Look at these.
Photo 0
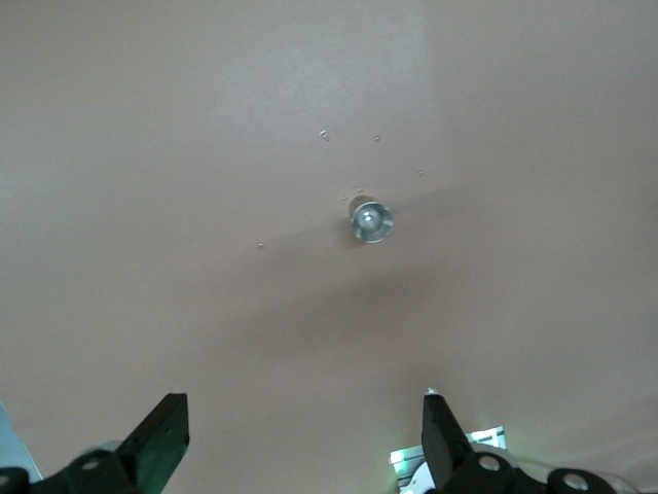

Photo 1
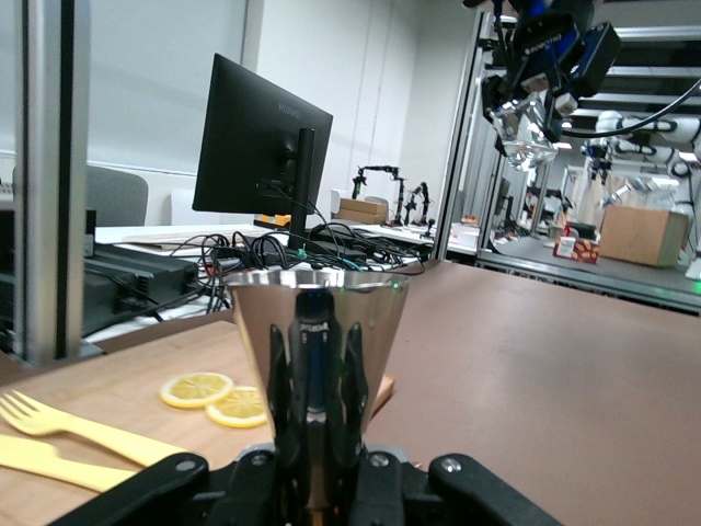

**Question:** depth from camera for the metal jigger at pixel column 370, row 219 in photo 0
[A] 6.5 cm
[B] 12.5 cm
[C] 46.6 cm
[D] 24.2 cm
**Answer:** [C]

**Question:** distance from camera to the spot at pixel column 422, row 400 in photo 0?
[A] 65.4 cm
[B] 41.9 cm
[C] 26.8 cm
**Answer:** [A]

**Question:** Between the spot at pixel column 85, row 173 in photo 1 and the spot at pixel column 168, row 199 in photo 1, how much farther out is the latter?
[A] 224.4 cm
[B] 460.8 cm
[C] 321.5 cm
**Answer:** [A]

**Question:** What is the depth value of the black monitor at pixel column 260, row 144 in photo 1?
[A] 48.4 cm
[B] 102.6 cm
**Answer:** [B]

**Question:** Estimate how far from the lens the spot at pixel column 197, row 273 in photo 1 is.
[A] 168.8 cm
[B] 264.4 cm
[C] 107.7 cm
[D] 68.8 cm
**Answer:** [D]

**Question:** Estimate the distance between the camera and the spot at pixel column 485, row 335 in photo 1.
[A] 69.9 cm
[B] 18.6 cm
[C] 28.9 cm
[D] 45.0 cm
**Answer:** [A]

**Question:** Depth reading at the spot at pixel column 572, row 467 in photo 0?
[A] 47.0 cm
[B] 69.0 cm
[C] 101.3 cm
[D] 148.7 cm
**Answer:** [B]

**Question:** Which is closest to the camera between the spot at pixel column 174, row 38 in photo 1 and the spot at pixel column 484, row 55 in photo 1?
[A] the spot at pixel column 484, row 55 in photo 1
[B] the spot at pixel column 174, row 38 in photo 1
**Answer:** [A]

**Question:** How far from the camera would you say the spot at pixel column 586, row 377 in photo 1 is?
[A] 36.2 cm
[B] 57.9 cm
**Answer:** [B]

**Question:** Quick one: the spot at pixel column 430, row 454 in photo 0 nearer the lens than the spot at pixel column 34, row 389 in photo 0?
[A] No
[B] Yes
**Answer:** [B]

